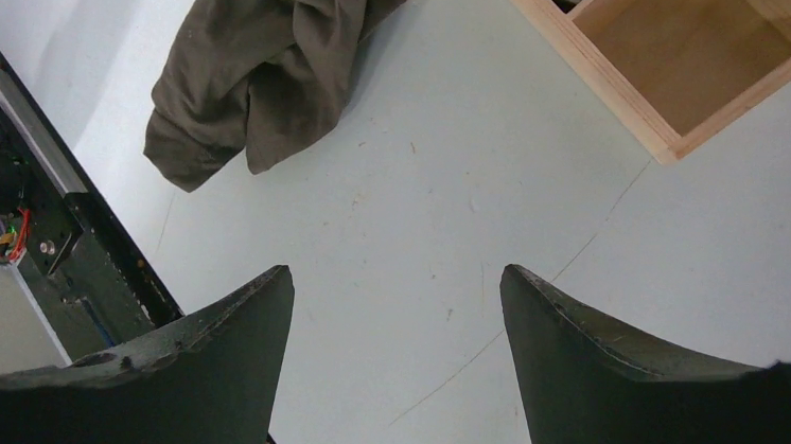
Determine whether the brown fabric located at x=252, y=86 is within 10 cm of the end-effector fingertips. (Y/N)
N
Relative to the hand, does the compartmented wooden tray located at x=689, y=38 fall on the left or right?
Right
how far is the compartmented wooden tray located at x=689, y=38 in front of gripper along the direction its pointing
Give it in cm.
13.8 cm
